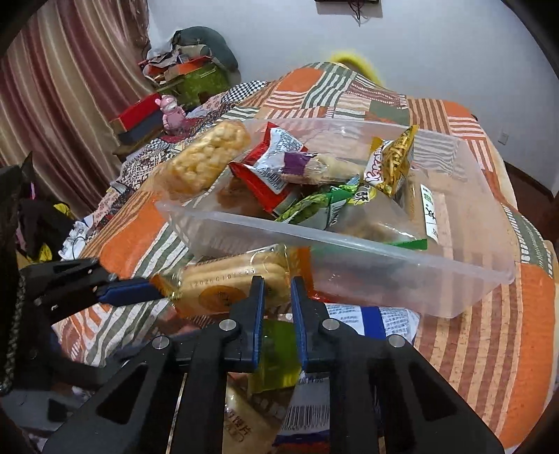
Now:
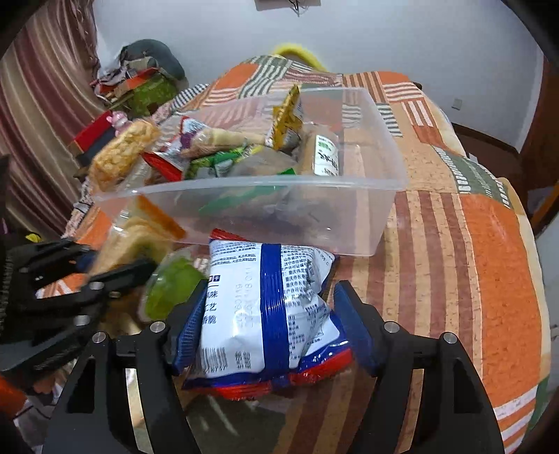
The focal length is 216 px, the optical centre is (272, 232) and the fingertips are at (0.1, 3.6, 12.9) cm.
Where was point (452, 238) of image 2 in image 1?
[510, 307]
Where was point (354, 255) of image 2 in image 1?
[438, 316]
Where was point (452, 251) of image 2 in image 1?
[508, 319]
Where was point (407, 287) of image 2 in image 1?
[472, 350]
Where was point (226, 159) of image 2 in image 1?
[342, 198]
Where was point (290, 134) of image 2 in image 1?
[401, 180]
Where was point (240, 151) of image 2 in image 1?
[352, 189]
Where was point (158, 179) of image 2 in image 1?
[235, 192]
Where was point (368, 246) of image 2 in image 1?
[451, 308]
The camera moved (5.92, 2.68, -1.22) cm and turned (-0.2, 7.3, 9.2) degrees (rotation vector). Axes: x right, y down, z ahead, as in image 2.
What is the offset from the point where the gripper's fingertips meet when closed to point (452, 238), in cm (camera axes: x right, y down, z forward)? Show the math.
Match in image 1: (510, 307)
Lens distortion: too large to triangulate
Estimated depth ≈ 12.4 cm
Right of the camera ≈ 14.0 cm
Down from the camera ≈ 0.5 cm
Offset = (right, down, depth) - fingertips = (14.0, 0.5, 12.4) - (0.1, 3.6, 12.9) = (13.9, -3.1, -0.5) cm
Is that point where the fingertips would close? no
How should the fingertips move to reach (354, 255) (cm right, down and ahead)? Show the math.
Match in image 1: (438, 316)
Lens distortion: too large to triangulate
Estimated depth ≈ 14.5 cm
Right of the camera ≈ 5.8 cm
Down from the camera ≈ 1.7 cm
Offset = (right, down, depth) - fingertips = (5.8, 1.7, 14.5) - (0.1, 3.6, 12.9) = (5.7, -1.9, 1.6) cm
Is that point where the fingertips would close? no
